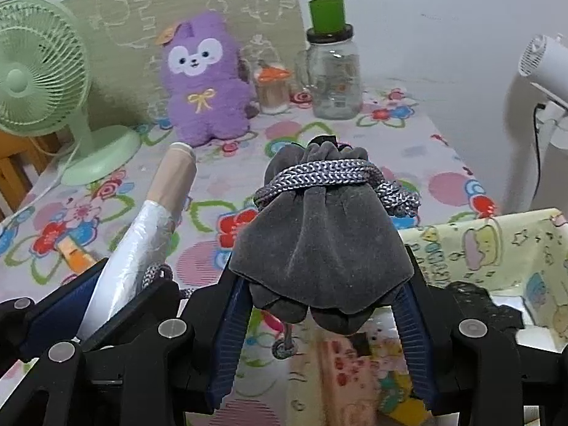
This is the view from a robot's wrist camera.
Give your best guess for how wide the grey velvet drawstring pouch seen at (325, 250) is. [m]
0.045 metres
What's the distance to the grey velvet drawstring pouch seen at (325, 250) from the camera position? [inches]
3.8 inches
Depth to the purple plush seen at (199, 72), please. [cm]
55.9 centimetres
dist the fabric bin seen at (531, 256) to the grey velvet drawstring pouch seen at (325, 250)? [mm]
237 millimetres
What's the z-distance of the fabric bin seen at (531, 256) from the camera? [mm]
260 millimetres
